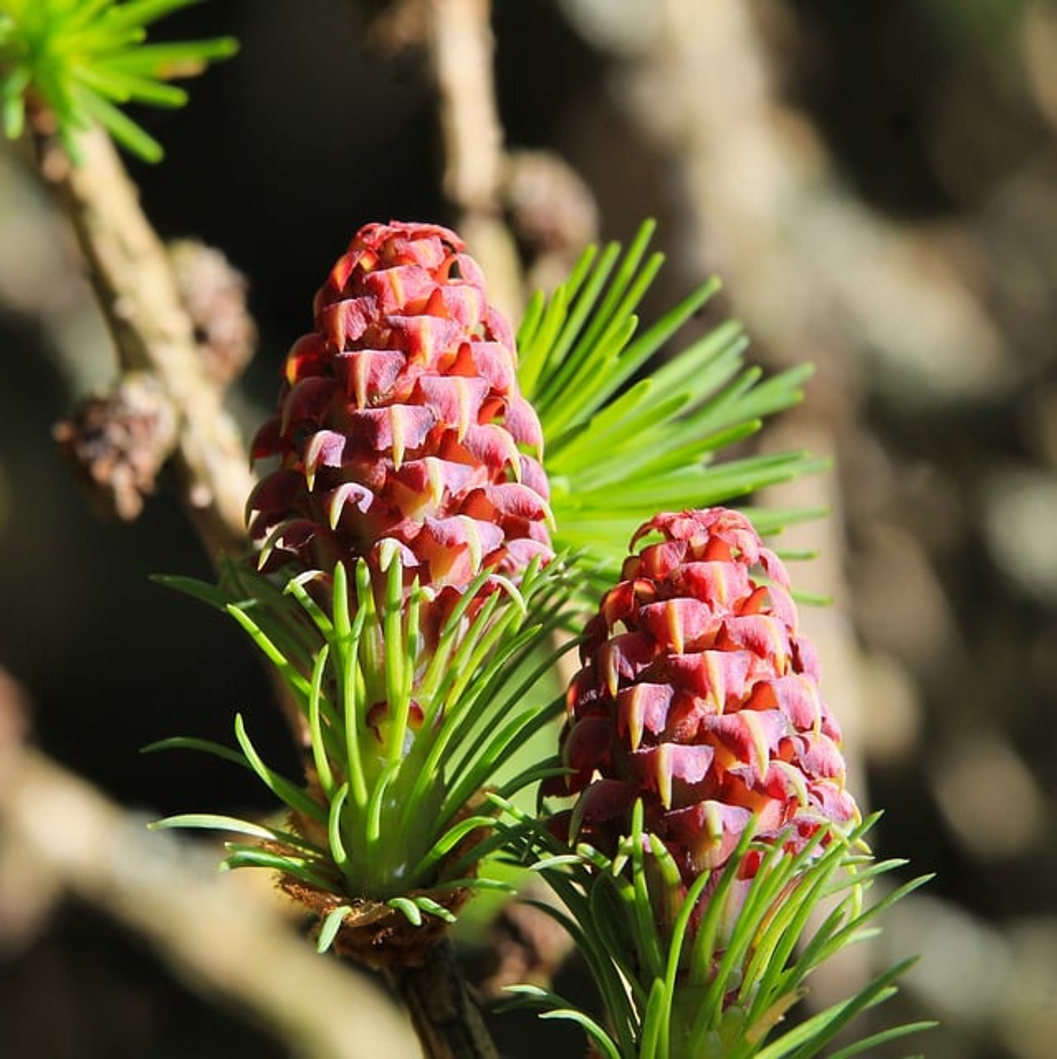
* **the immature larch cone at (404, 422)_width (centimeters):** 1.5
